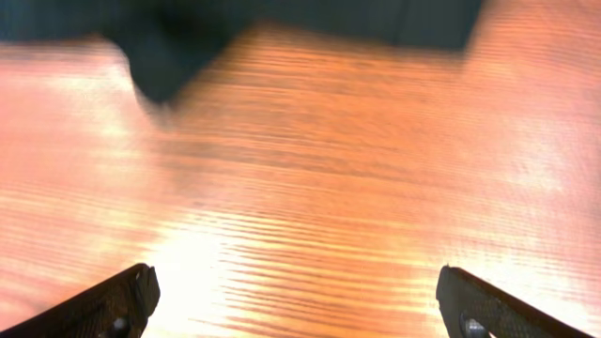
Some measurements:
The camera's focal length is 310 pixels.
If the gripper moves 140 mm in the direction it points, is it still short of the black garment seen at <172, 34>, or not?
Yes.
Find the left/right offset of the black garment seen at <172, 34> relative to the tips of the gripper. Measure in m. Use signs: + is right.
-0.105
